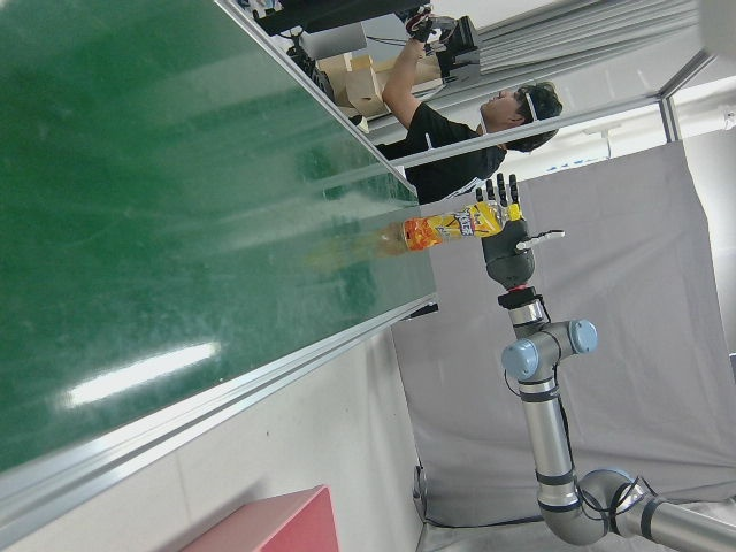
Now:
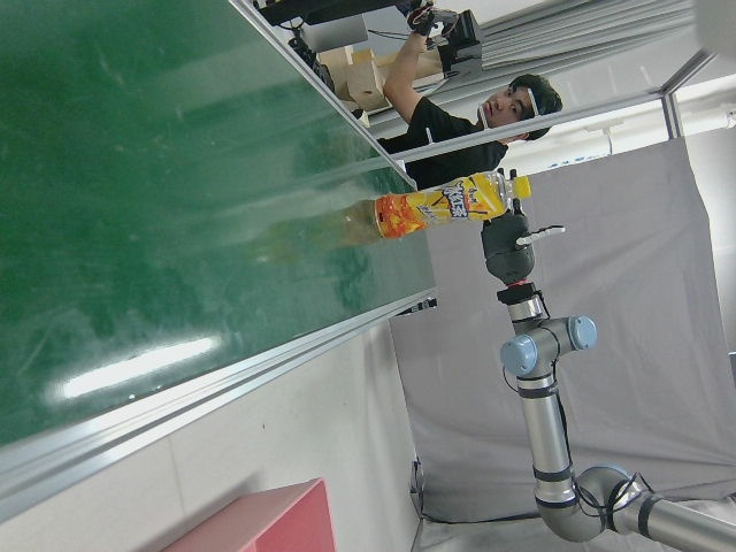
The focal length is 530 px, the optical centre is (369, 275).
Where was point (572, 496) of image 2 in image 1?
[574, 499]
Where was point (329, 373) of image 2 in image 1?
[331, 379]
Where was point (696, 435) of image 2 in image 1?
[698, 437]
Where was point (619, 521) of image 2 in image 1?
[622, 524]
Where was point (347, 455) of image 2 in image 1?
[350, 461]
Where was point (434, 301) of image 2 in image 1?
[435, 306]
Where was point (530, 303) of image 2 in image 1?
[531, 307]
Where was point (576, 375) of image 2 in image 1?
[578, 378]
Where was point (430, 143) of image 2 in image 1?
[429, 148]
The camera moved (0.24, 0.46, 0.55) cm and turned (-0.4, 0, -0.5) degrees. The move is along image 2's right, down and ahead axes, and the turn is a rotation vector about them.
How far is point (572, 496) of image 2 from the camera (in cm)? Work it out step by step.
Same point in image 1: (574, 499)
Lens distortion: small
Without the rotation = (574, 499) rotated by (0.4, 0, 0.5) degrees = (571, 496)
Disparity in x = 571 - 572 = -1 px, too small to triangulate
Depth by eye ≈ 109.6 cm
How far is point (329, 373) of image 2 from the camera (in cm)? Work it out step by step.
Same point in image 1: (331, 379)
Lens distortion: small
Without the rotation = (331, 379) rotated by (0.4, 0, 0.5) degrees = (330, 375)
Disparity in y = 375 - 373 = 2 px, too small to triangulate
Depth by eye ≈ 103.9 cm
